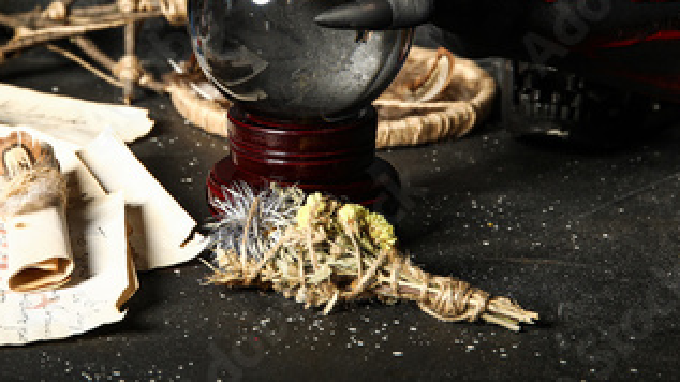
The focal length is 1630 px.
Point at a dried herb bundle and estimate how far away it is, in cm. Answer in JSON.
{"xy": [335, 258], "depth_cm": 73.6}
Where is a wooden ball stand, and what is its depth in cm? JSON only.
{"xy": [307, 159], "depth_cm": 79.3}
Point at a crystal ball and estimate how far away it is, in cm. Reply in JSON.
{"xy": [286, 7], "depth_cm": 78.5}
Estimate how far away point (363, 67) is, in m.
0.787
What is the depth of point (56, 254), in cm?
74.0
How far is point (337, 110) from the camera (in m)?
0.793
